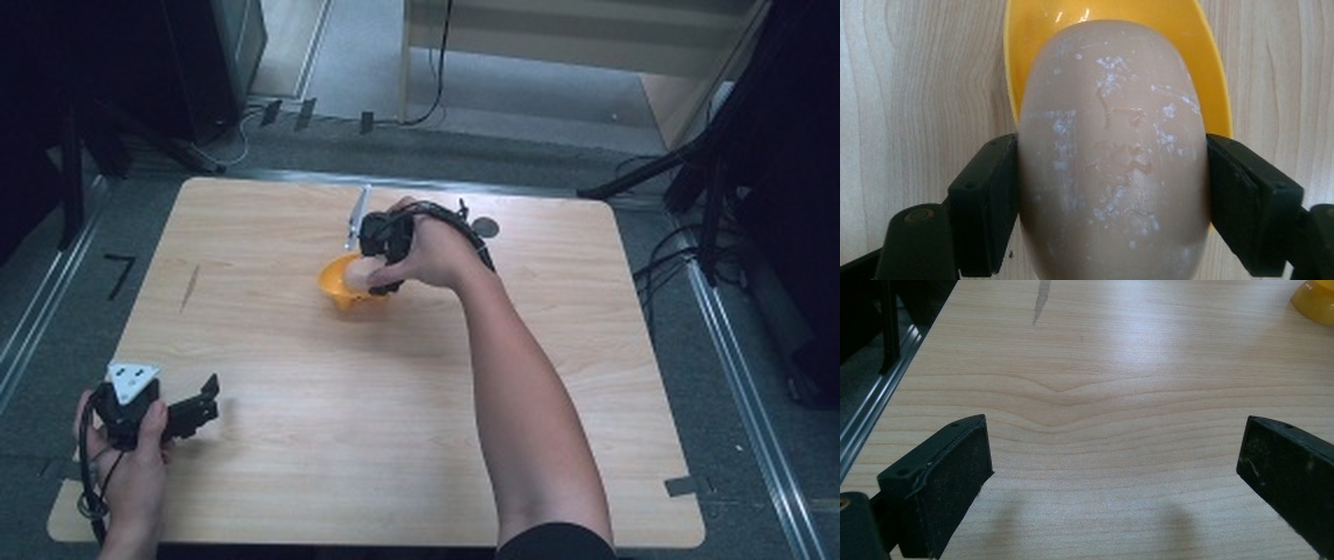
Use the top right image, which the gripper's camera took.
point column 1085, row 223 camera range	7.3 cm
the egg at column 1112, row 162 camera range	7.4 cm
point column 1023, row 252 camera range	15.8 cm
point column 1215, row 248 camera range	17.2 cm
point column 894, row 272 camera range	5.1 cm
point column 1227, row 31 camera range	17.4 cm
